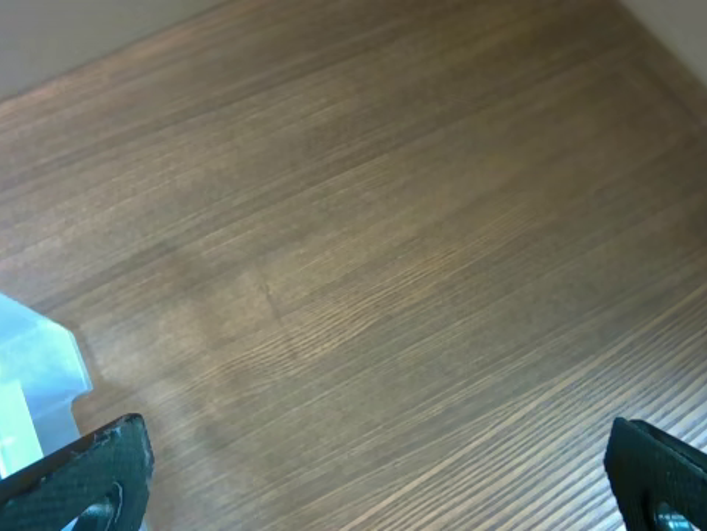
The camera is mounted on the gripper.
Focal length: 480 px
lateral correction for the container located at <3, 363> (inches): left 8.8
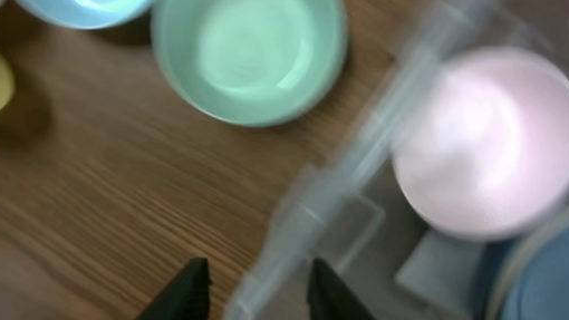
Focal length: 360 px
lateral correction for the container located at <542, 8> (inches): right 8.0
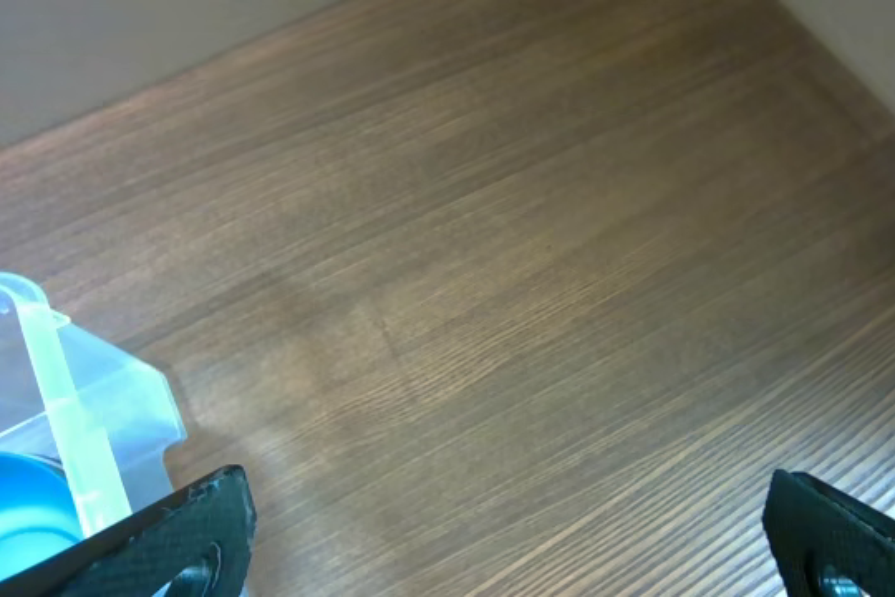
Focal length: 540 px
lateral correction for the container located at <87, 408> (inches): left 8.8
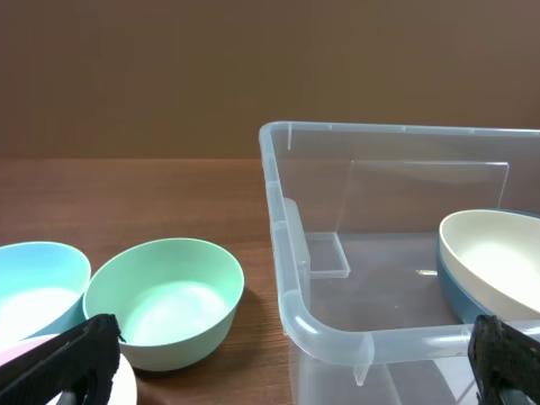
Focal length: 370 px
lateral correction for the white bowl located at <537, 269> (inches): right 9.4
